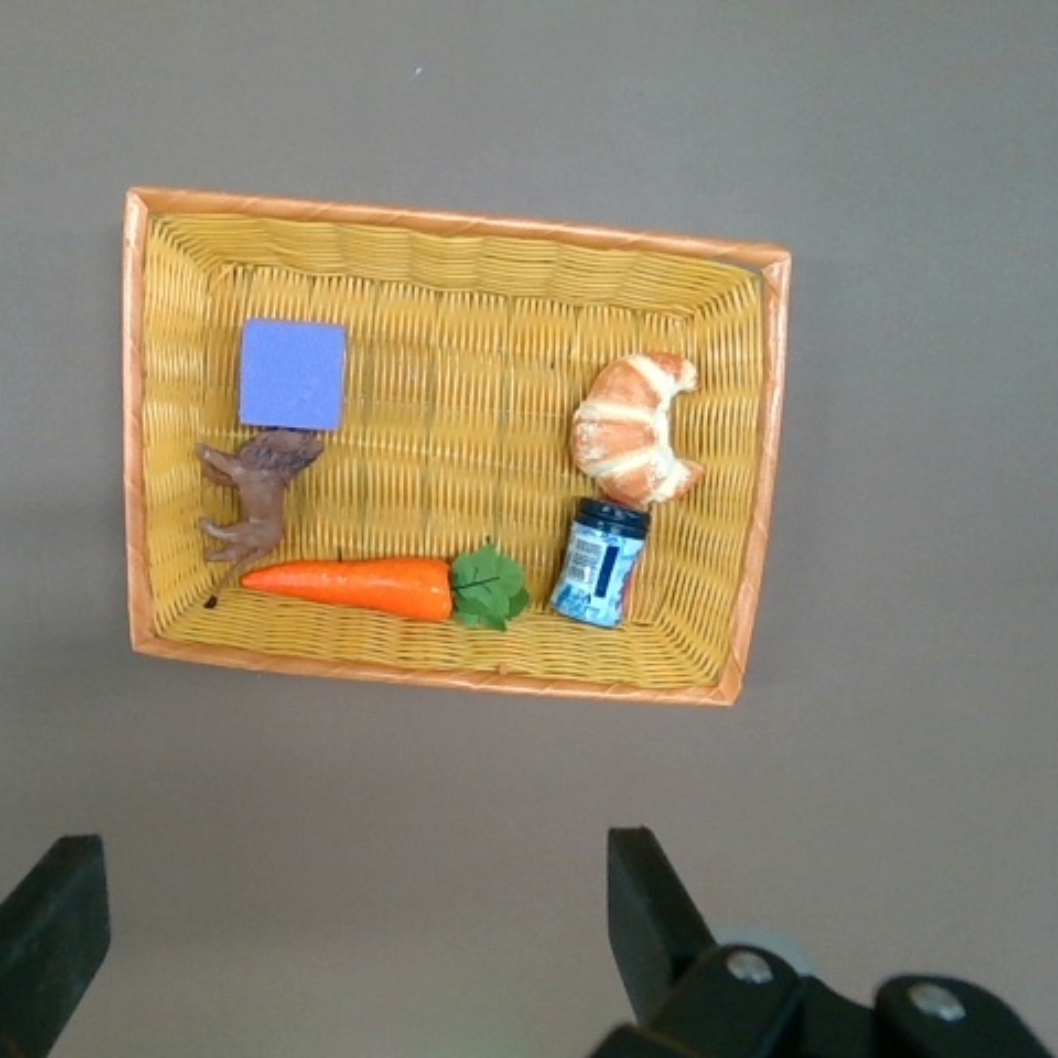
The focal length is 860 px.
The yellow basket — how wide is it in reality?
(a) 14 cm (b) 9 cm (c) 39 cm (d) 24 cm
(c) 39 cm

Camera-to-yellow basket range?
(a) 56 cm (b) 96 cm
(a) 56 cm

